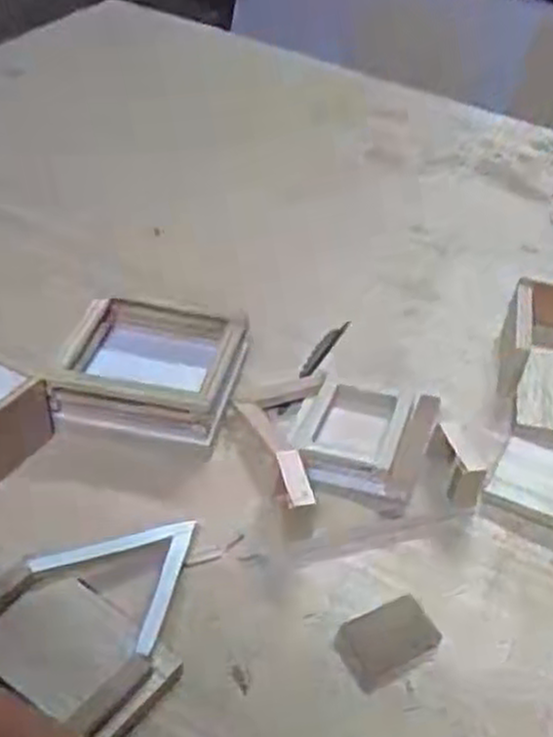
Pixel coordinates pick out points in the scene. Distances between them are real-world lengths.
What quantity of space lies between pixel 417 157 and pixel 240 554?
2.241ft

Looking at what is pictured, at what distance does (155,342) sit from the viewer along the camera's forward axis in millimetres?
722

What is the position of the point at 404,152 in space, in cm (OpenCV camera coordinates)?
(17.7, -29.1, 109.9)

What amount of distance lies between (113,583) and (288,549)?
0.426 ft

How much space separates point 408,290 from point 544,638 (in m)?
0.425

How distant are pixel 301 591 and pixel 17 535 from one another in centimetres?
22.6

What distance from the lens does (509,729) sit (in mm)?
487

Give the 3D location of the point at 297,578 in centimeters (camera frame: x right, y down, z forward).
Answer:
(1.6, 15.7, 56.6)

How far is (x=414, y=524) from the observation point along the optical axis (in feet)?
1.973

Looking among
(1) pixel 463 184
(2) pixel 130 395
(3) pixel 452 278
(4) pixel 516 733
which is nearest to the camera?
(4) pixel 516 733

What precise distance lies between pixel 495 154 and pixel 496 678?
79.5 cm

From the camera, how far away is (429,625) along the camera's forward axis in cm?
53.6

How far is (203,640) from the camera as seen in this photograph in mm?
529

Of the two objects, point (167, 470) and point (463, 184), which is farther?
point (463, 184)

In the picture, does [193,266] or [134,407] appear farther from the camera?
[193,266]

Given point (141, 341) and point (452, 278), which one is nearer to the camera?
point (141, 341)

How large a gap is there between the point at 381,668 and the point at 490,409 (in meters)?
0.287

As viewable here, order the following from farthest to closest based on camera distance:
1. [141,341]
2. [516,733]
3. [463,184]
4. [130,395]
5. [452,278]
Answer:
[463,184], [452,278], [141,341], [130,395], [516,733]

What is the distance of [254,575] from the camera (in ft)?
1.865

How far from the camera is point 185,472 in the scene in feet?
2.104

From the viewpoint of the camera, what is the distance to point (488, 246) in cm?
92.6

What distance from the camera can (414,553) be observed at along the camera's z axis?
58.7cm

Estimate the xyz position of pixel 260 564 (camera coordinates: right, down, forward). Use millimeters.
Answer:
(-12, 149, 574)
